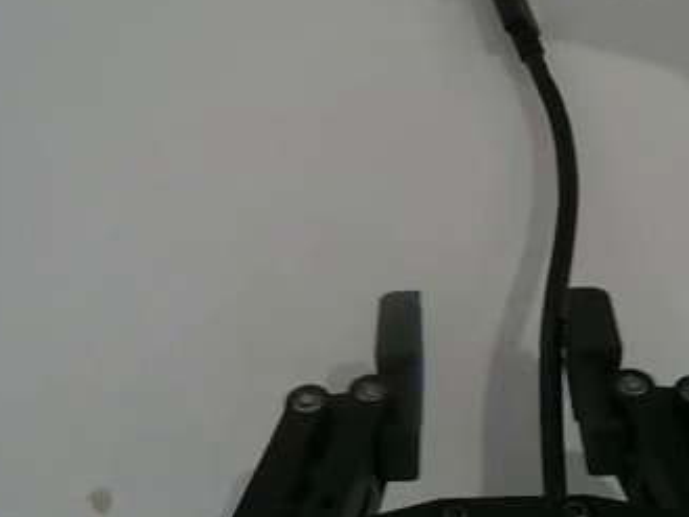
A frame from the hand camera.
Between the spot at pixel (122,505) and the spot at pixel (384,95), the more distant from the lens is the spot at pixel (384,95).
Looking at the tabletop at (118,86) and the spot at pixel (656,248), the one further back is the tabletop at (118,86).
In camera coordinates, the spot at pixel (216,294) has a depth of 8.5in.
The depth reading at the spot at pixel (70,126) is 9.7in.
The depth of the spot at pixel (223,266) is 8.6in.
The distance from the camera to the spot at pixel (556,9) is 9.0in.
